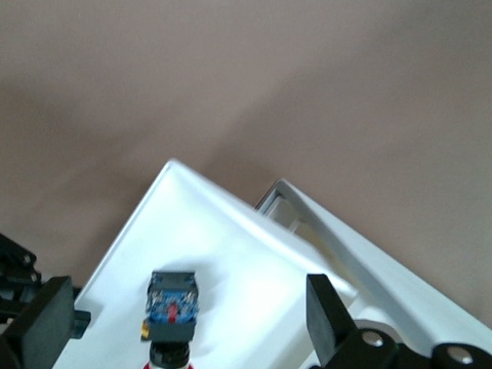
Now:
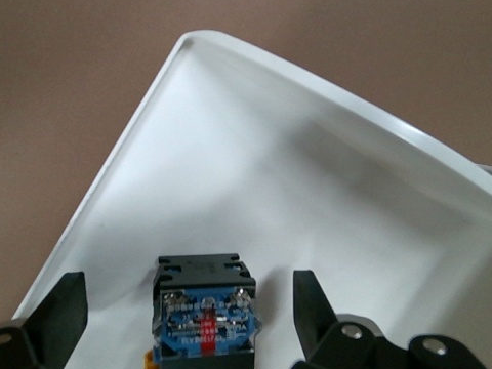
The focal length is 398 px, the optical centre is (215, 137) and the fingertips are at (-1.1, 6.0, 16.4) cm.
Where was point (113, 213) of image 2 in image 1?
[128, 250]
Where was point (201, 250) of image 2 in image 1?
[175, 269]
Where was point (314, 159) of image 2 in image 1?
[229, 231]
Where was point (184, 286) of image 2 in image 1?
[162, 289]
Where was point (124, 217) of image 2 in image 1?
[134, 252]
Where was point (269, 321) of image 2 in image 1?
[205, 310]
